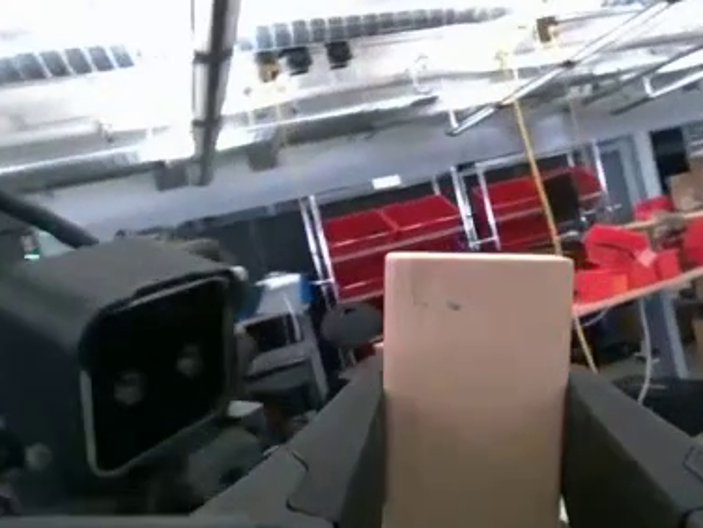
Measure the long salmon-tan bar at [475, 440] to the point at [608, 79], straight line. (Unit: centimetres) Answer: 539 cm.
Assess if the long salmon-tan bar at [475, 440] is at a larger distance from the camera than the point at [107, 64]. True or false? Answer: False.
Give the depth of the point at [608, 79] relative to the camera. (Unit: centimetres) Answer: 483 cm.
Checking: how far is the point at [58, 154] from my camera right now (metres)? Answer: 4.08 m.
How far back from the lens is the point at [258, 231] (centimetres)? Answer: 427 cm.
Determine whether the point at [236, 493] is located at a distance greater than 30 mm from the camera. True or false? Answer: True.
